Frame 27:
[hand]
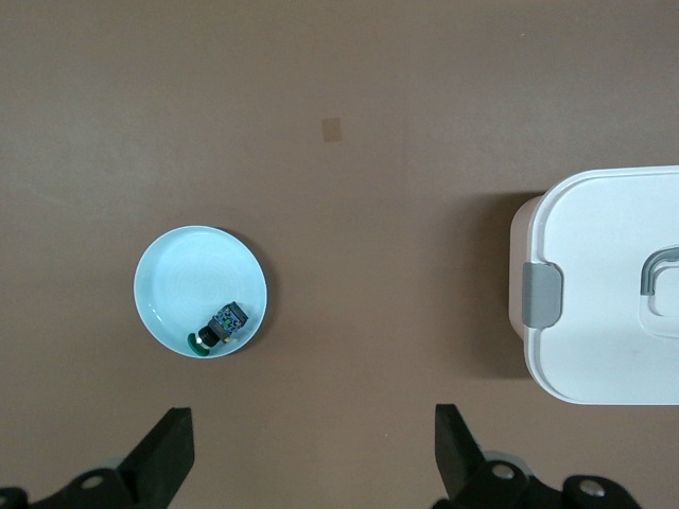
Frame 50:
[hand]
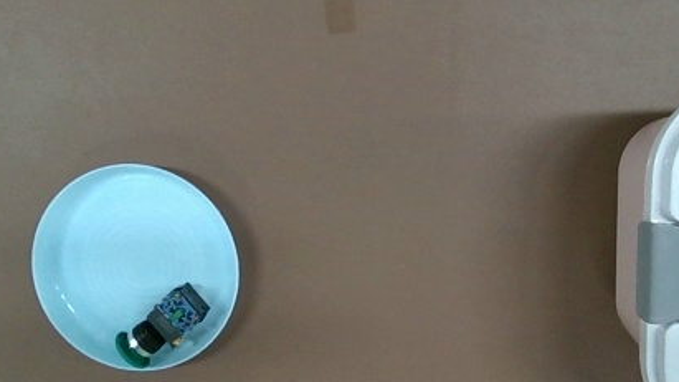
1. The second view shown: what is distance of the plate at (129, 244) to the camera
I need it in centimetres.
57.1 cm.
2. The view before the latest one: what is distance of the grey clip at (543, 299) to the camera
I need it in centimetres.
About 39.7 cm from the camera.
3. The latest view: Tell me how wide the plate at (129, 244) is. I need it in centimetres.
Roughly 18.2 cm.
